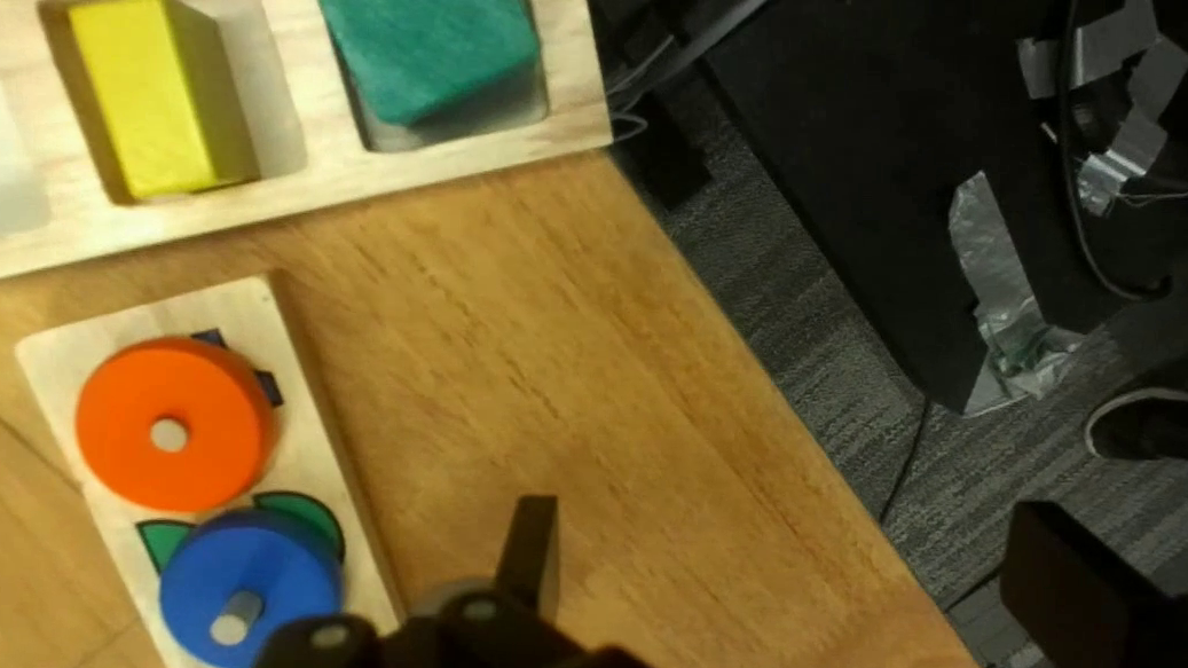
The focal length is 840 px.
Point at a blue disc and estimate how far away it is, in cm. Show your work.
Pixel: (206, 584)
Opposite edges: (171, 633), (321, 534)
Span in the image = √((321 − 171)² + (633 − 534)²) = 180 px
Physical span ≈ 3.8 cm
Depth = focal length × physical span ÷ span in the image = 840 × 3.8 ÷ 180 = 17.7 cm
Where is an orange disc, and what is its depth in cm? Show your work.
Pixel: (206, 401)
Opposite edges: (175, 337), (175, 511)
Span in the image = 511 − 337 = 174 px
Physical span ≈ 3.6 cm
Depth = focal length × physical span ÷ span in the image = 840 × 3.6 ÷ 174 = 17.4 cm
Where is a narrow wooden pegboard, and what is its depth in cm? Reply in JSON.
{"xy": [236, 308], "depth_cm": 17.6}
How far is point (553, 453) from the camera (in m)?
0.206
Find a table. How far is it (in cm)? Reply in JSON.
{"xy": [577, 345], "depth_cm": 20.0}
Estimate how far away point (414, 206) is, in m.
0.186
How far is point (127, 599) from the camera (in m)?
0.202
